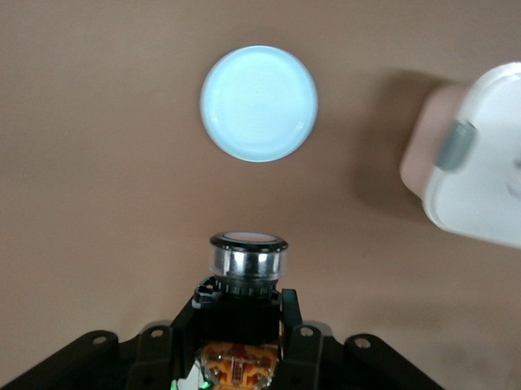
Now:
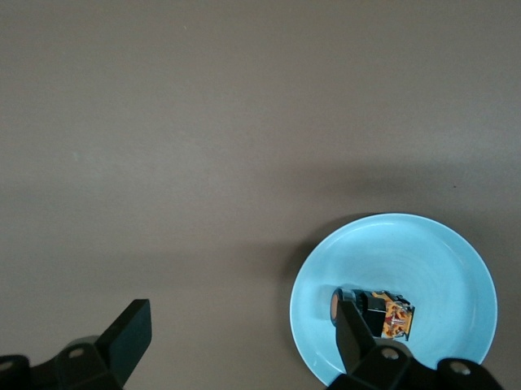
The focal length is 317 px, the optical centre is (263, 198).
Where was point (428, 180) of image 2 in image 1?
[294, 33]
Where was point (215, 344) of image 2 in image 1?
[157, 118]
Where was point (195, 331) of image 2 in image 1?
[145, 108]
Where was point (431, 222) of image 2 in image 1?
[289, 56]
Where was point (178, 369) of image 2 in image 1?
[132, 131]
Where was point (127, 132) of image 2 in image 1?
out of view
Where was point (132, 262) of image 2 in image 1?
[106, 55]
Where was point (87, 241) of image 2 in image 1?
[74, 35]
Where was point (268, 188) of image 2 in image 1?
[199, 20]
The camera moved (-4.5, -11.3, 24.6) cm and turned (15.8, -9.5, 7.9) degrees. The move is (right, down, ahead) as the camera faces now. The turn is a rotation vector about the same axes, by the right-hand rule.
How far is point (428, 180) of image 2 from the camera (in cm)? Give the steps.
Match in image 1: (294, 33)
Lens distortion: small
Without the rotation = (294, 33) rotated by (-15.8, 9.5, -7.9) degrees = (327, 124)
Shift in x = 327 - 428 = -101 px
Pixels from centre = 327 - 263 = 64 px
Depth = (focal length · move right - pixels from centre · move ahead) / shift = (317 · (-4.5) - 64 · 24.6) / (-101) = (-1426.5 - 1574.4) / (-101) = -3000.9 / (-101) = 29.7 cm
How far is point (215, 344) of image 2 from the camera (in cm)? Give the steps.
Match in image 1: (157, 118)
Lens distortion: small
Without the rotation = (157, 118) rotated by (-15.8, 9.5, -7.9) degrees = (211, 219)
Shift in y = 219 - 344 = -125 px
Pixels from centre = 219 - 198 = 21 px
Depth = (focal length · move down - pixels from centre · move ahead) / shift = (317 · (-11.3) - 21 · 24.6) / (-125) = (-3582.1 - 516.6) / (-125) = -4098.7 / (-125) = 32.8 cm
